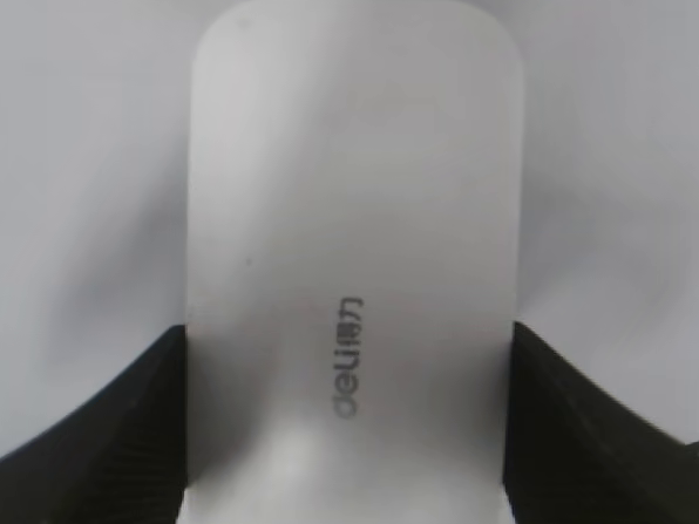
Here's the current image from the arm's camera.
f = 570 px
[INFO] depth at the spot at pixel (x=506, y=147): 106 millimetres
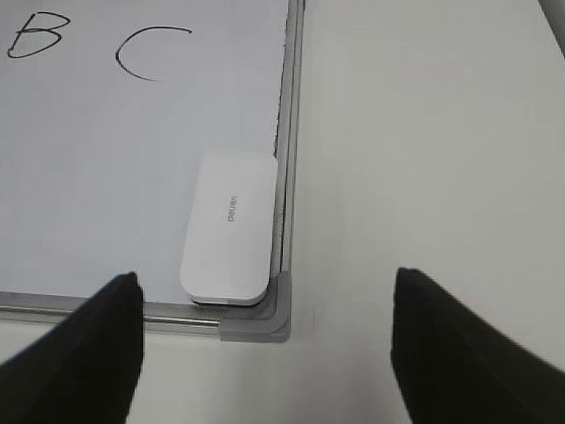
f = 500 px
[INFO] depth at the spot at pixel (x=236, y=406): 322 millimetres
